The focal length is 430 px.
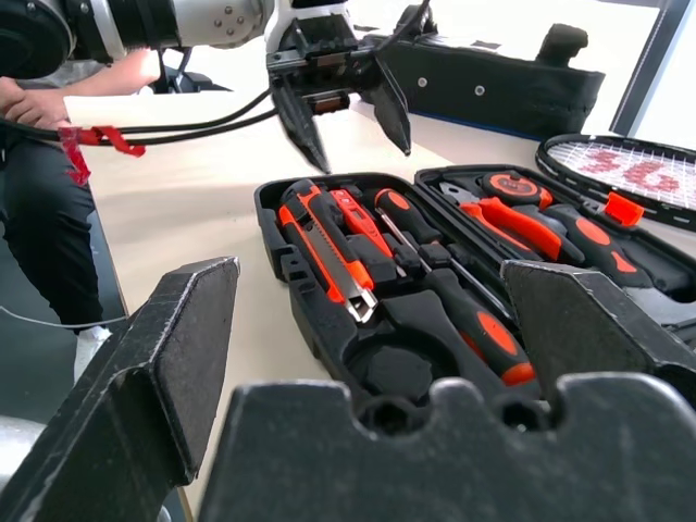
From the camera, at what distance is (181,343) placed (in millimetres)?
66

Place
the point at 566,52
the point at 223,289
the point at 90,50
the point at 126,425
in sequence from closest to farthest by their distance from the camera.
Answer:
the point at 126,425 → the point at 223,289 → the point at 90,50 → the point at 566,52

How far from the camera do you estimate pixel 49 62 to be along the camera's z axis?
27.3 centimetres

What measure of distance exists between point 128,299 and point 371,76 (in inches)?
9.00

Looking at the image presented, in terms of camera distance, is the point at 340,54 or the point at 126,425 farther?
the point at 340,54

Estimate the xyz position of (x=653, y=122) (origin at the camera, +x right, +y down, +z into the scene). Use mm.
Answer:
(515, -226, 709)

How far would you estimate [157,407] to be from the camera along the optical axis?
61mm

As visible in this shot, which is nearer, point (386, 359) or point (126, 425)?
point (126, 425)

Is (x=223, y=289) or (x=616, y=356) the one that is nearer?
(x=616, y=356)

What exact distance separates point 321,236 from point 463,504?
0.260 metres

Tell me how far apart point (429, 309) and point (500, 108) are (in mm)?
449

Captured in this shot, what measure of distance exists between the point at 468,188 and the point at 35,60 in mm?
338

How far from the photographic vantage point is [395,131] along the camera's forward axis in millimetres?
337

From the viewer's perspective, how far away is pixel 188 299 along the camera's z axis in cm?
7.0

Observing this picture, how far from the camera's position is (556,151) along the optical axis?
53.6 cm

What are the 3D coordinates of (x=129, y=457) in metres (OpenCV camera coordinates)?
(-0.030, 0.028, 0.060)

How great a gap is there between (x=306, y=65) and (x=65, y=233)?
822mm

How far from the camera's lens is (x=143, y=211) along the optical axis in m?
0.364

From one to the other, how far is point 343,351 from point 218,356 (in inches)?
5.47

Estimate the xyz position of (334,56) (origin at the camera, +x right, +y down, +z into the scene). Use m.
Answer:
(-0.007, -0.141, 0.298)

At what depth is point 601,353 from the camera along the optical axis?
0.221 feet

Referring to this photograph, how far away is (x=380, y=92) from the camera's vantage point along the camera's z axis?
1.068 ft

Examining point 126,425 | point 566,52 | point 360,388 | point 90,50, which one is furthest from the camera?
point 566,52
